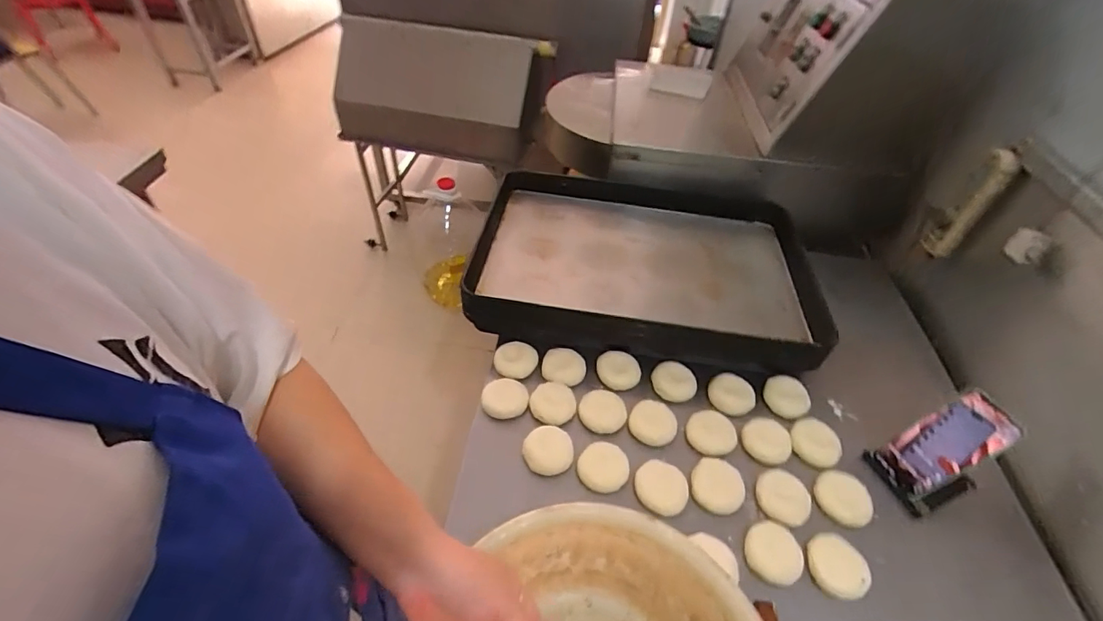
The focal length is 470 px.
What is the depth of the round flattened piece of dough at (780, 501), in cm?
64.1
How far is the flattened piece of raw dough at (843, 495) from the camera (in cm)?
64.0
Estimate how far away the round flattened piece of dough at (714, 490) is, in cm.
64.6
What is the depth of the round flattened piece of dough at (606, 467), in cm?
65.1
